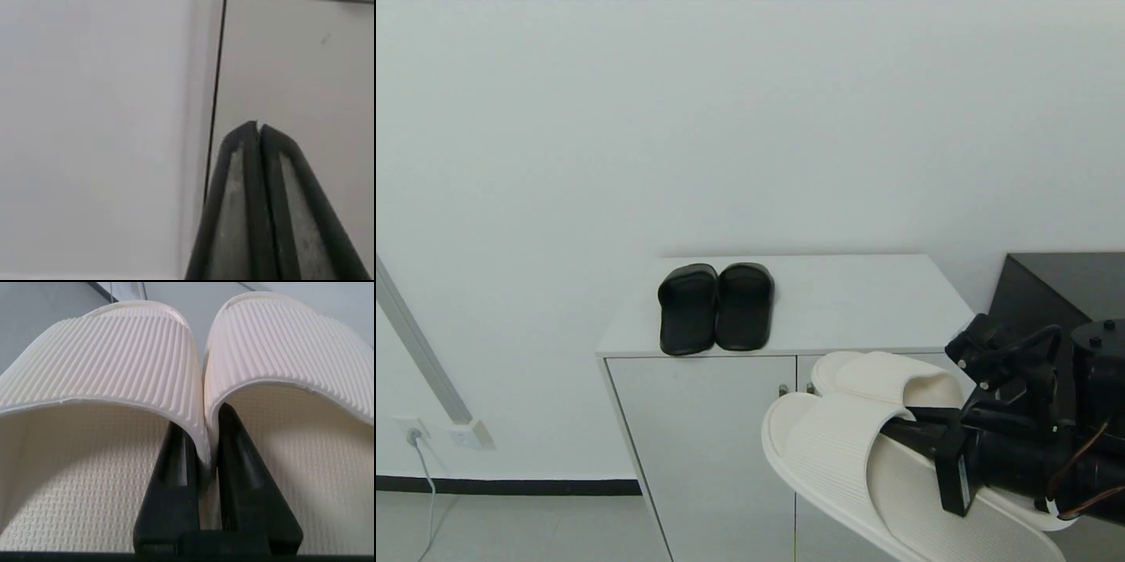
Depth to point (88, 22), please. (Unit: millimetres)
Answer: 756 mm.
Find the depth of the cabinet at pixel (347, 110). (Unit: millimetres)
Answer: 497 mm.
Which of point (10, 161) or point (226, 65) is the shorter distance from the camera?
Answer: Point (226, 65).
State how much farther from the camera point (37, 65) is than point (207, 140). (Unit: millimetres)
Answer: 305 mm.
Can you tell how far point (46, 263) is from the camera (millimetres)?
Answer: 1012 mm.
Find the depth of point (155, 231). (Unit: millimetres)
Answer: 978 mm.
